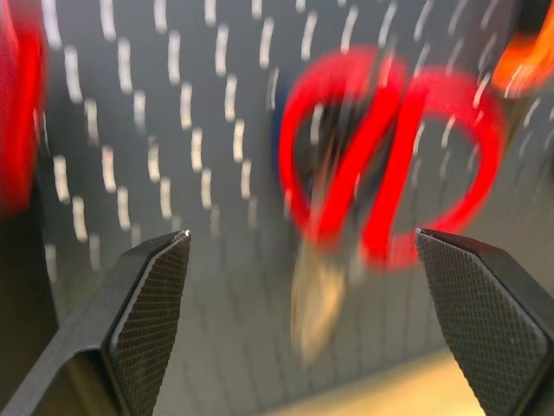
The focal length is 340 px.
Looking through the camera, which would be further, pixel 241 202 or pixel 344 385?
pixel 344 385

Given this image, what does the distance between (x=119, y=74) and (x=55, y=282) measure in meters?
0.12

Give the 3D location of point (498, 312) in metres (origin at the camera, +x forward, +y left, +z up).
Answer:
(0.068, -0.045, -0.021)

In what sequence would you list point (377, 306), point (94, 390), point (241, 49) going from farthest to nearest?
point (377, 306) > point (241, 49) > point (94, 390)

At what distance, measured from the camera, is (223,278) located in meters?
0.22

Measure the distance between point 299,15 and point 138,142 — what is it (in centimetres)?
9.9

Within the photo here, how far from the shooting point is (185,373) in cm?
25.1

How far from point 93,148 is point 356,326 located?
228mm

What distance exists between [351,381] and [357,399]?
0.053 ft

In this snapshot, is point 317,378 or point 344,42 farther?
point 317,378

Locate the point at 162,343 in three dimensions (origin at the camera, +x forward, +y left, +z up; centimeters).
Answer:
(7.8, 2.6, -3.1)

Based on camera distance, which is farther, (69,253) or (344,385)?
(344,385)

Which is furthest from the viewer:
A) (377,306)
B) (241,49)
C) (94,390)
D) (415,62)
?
(377,306)

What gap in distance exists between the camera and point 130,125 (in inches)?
6.46

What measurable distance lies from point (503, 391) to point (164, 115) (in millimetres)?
163

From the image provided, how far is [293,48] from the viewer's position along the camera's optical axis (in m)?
0.17

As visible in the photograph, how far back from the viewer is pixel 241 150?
18.1cm

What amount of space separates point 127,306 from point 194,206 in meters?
0.13

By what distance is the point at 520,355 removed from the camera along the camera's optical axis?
62 millimetres

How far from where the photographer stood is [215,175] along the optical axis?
183 mm

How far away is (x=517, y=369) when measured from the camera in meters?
0.06

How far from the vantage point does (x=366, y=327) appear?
281 mm

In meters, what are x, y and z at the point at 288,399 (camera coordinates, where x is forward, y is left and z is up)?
(0.294, -0.010, -0.165)
